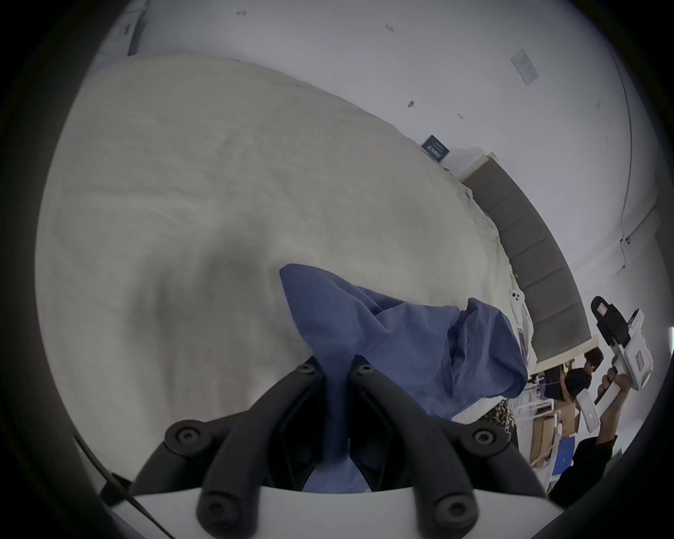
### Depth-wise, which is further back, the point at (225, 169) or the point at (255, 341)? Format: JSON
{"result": "point at (225, 169)"}

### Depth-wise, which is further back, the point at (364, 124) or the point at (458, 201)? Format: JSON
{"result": "point at (458, 201)"}

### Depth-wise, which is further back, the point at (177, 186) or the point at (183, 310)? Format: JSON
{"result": "point at (177, 186)"}

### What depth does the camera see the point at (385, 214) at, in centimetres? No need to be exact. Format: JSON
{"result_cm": 30}

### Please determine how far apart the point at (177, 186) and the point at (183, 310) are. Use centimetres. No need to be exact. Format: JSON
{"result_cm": 12}

